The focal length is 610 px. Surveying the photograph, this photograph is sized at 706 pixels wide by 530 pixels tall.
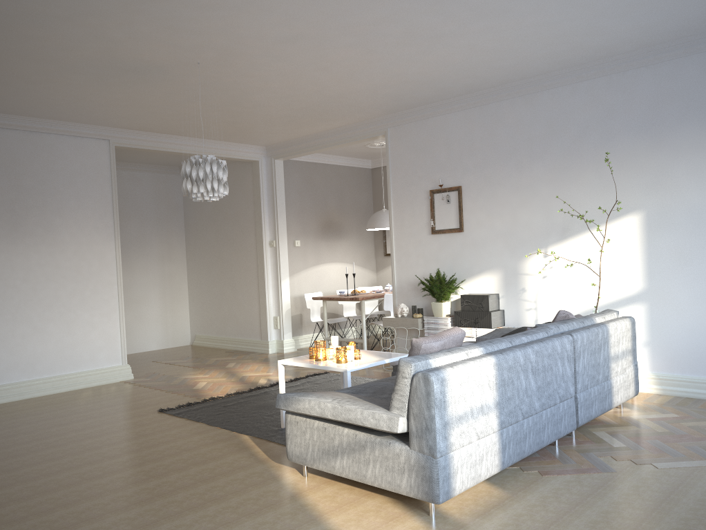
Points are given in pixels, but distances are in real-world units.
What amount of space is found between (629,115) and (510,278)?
69.9 inches

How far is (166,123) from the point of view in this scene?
21.8ft

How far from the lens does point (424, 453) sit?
2789mm

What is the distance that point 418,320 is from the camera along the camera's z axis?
631cm

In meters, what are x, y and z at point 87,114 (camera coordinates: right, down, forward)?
(-2.64, -1.49, 6.11)

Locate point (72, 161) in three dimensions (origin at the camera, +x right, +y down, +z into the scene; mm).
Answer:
(-2962, -1095, 6496)

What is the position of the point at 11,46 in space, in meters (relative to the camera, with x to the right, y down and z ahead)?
(-2.34, -1.49, 4.21)

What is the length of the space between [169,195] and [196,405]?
4961mm

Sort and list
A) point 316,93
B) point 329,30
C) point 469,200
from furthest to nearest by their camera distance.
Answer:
1. point 469,200
2. point 316,93
3. point 329,30

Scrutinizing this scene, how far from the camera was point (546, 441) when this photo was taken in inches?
138

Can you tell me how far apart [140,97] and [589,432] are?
466 centimetres

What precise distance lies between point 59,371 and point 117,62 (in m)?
3.37

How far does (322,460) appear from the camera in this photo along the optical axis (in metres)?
3.26

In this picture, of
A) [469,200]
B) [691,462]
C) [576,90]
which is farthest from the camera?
[469,200]

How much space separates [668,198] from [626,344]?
4.34 feet

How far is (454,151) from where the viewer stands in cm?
629

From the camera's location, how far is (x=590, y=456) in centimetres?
357

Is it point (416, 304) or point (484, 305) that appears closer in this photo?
point (484, 305)

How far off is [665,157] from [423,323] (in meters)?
2.72

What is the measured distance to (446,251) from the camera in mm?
6404

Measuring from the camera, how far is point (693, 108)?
15.6ft

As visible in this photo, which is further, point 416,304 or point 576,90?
point 416,304

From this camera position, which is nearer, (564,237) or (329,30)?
(329,30)
